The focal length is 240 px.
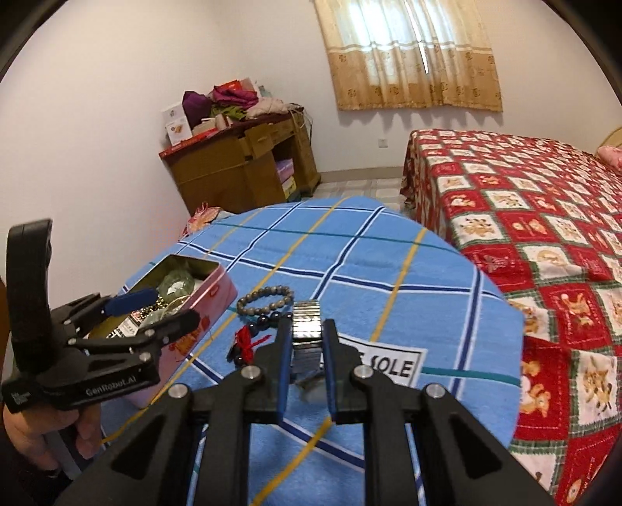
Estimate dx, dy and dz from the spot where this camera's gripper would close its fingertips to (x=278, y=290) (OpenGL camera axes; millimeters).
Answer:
(-31, 8, -144)

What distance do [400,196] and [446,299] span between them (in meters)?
1.763

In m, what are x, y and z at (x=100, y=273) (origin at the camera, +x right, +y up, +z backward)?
(-1.048, -0.040, -0.895)

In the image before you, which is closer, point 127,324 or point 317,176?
point 127,324

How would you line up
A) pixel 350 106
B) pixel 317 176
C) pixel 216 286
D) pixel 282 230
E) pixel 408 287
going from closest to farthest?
pixel 408 287, pixel 216 286, pixel 282 230, pixel 350 106, pixel 317 176

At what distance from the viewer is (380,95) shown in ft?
5.006

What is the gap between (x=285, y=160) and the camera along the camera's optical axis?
5.569 feet

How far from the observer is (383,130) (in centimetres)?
178.3

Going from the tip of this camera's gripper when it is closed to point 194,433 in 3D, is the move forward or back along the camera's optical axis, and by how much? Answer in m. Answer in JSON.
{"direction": "back", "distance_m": 0.072}

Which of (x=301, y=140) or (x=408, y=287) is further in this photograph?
(x=301, y=140)

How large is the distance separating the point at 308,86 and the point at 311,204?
1938 millimetres

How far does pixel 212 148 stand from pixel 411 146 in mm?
1067

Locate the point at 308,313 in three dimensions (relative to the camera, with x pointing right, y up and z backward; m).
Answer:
(0.003, -0.025, -0.124)

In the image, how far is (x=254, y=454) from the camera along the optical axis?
0.134 m

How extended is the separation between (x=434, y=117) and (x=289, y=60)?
1.364m

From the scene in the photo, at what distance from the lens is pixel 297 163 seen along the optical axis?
187.3 cm

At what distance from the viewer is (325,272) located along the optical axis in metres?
0.275

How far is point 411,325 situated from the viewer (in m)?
0.181

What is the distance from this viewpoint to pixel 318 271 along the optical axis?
279 millimetres

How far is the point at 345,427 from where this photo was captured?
0.139 m

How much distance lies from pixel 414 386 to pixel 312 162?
2.217m

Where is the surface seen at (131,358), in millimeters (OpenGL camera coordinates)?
(-96, -51, -100)

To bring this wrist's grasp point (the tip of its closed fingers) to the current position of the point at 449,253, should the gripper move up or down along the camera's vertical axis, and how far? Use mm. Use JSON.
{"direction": "up", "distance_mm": 50}

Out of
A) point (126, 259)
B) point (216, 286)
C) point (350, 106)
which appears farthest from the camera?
point (350, 106)

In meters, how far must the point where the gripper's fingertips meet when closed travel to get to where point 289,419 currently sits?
0.085

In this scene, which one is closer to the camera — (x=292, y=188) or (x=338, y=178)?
(x=292, y=188)

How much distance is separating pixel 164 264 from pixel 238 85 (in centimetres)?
179.2
